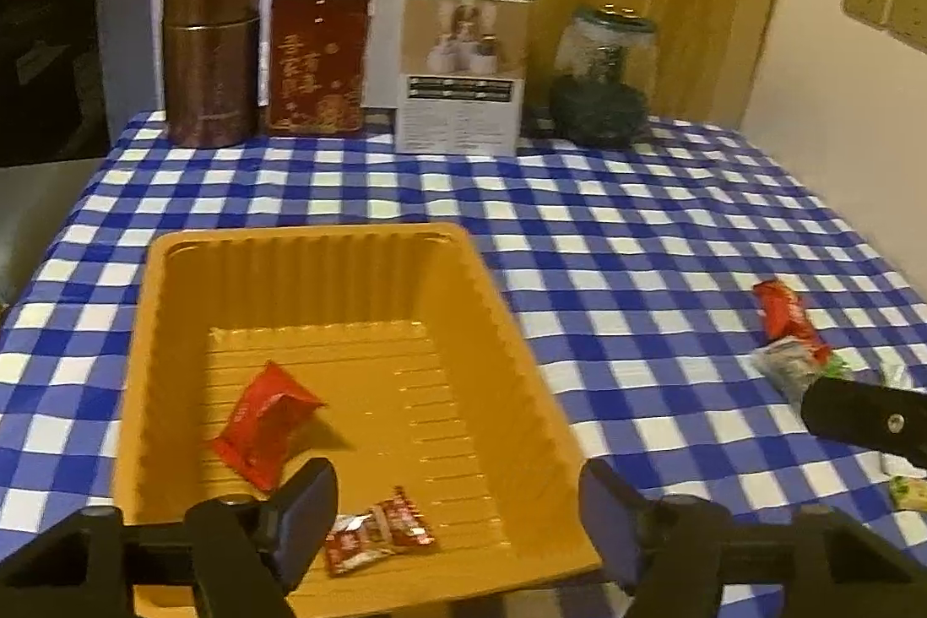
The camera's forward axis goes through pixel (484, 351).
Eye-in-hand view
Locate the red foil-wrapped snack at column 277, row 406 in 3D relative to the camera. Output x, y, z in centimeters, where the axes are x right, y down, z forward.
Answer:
(-9.6, 4.7, 32.1)
